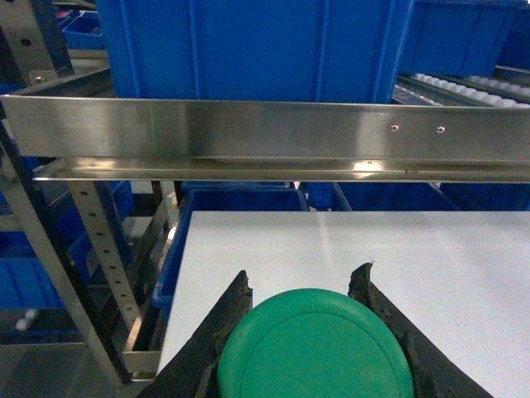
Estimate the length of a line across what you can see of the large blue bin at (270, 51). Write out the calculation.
True span ≈ 32.4 cm
Endpoints: (108, 51), (401, 51)
Span in the image = 401 - 108 = 293 px
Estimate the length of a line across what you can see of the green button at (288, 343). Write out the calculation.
True span ≈ 3.5 cm
Endpoints: (227, 343), (397, 343)
Span in the image = 397 - 227 = 170 px
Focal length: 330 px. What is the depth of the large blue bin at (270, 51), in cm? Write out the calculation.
Distance = focal length × true span / span in the image = 330 × 32.4 / 293 = 36.5 cm
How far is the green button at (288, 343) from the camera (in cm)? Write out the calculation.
Distance = focal length × true span / span in the image = 330 × 3.5 / 170 = 6.8 cm
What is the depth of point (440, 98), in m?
0.707
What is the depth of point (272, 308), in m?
0.073
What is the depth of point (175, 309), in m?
0.381
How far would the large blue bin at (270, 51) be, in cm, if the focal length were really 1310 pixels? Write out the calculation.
Distance = focal length × true span / span in the image = 1310 × 32.4 / 293 = 144.9 cm
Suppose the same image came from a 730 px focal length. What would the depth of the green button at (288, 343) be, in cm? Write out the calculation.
Distance = focal length × true span / span in the image = 730 × 3.5 / 170 = 15.0 cm
